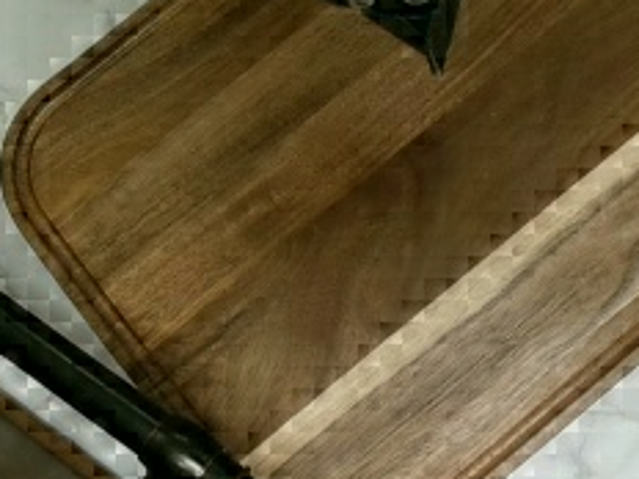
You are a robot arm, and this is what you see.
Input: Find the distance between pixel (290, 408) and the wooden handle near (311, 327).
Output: This image doesn't seem to have a wooden handle in it.
Input: How far does the camera sit from pixel (50, 477)?
Output: About 41.4 centimeters from the camera.
Input: What's the camera's distance to pixel (271, 202)?
Output: Approximately 45.0 centimeters.
Input: Checking: how far is pixel (532, 97) from the tray near (386, 262)?
Output: Approximately 11.8 centimeters.
